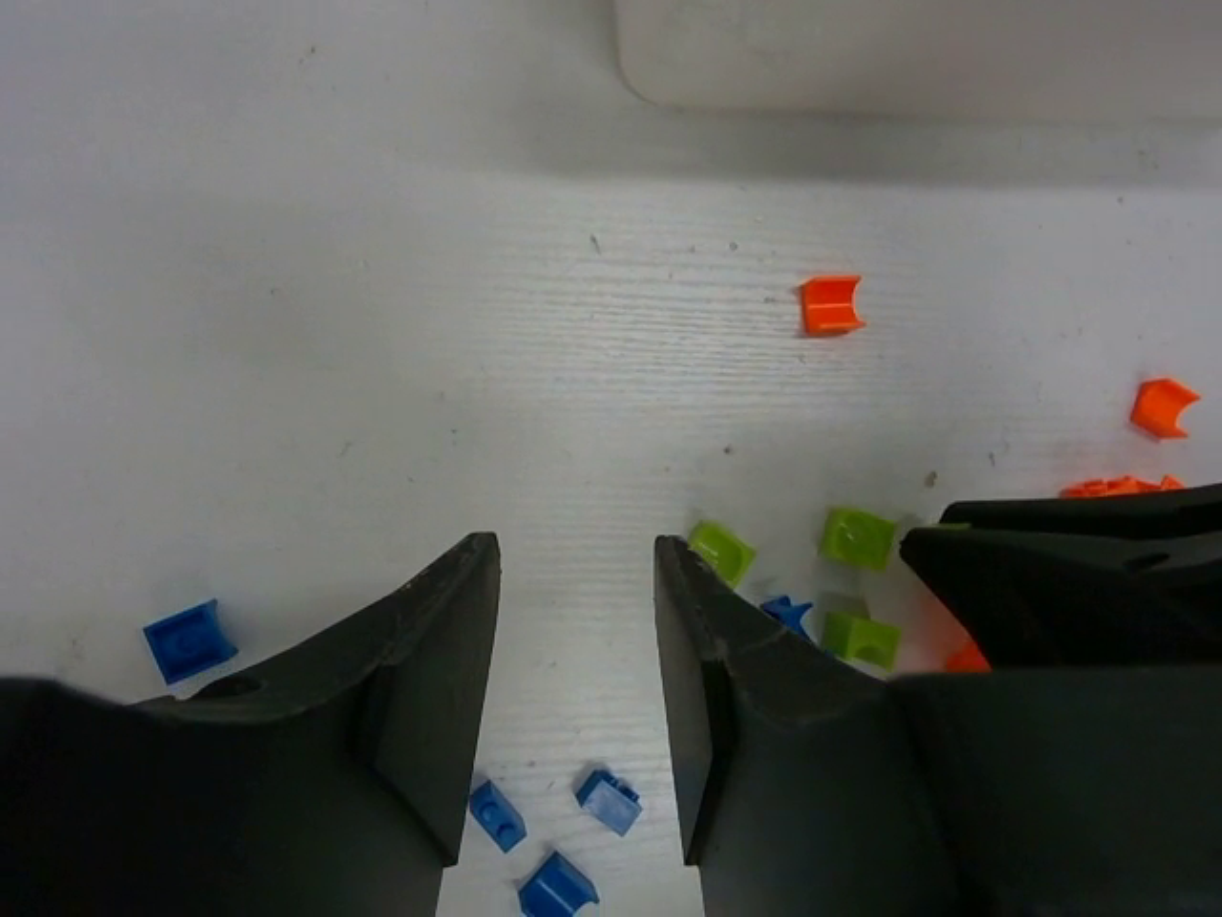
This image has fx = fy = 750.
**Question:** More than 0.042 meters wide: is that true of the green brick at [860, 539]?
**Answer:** no

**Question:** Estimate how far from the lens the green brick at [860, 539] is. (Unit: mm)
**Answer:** approx. 227 millimeters

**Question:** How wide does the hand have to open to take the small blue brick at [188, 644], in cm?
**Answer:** approx. 1.7 centimeters

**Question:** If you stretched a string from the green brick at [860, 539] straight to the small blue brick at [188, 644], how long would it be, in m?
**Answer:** approx. 0.189 meters

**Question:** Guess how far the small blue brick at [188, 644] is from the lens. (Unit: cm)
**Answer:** approx. 18.8 centimeters

